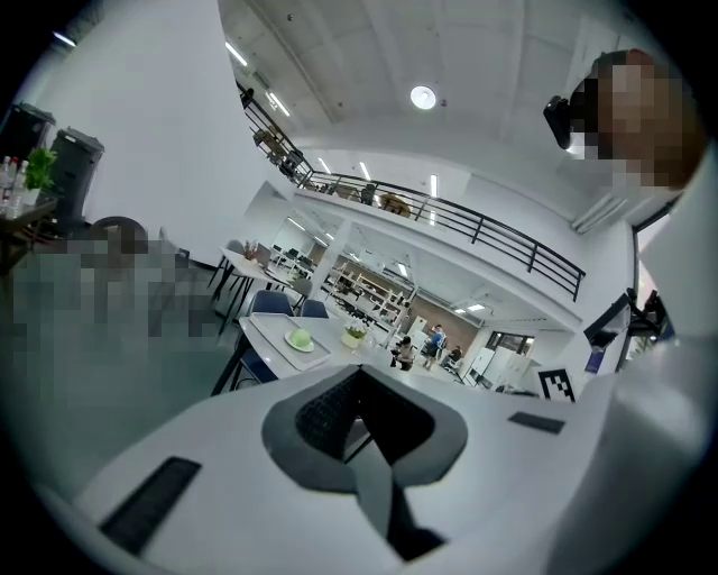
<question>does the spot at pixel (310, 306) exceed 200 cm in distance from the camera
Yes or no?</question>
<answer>no</answer>
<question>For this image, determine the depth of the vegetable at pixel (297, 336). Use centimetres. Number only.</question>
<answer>75.1</answer>
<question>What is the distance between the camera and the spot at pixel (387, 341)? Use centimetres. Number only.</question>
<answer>313.9</answer>
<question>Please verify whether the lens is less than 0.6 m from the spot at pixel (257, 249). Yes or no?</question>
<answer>no</answer>
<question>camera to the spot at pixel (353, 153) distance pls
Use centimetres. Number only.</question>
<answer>547.8</answer>
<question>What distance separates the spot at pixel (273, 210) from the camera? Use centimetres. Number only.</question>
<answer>543.5</answer>
